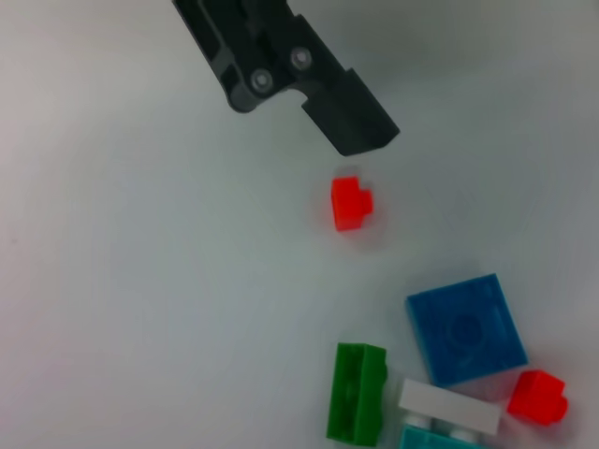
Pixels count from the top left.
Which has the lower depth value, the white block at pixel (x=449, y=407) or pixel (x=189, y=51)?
the white block at pixel (x=449, y=407)
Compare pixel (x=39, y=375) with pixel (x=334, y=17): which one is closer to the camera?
pixel (x=39, y=375)
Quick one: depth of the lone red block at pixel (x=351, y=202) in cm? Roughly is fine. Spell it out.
twenty centimetres
